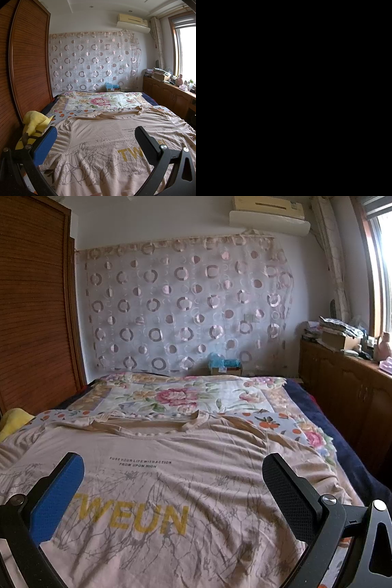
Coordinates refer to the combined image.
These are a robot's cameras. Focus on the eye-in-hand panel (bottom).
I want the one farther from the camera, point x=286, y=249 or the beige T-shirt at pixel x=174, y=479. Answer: point x=286, y=249
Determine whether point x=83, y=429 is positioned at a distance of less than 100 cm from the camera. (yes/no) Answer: Yes.
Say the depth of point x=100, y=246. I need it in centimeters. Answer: 171.9
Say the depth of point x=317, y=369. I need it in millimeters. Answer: 1718
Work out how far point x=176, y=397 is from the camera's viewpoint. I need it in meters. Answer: 1.227
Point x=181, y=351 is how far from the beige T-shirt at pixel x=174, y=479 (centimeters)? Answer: 192.2
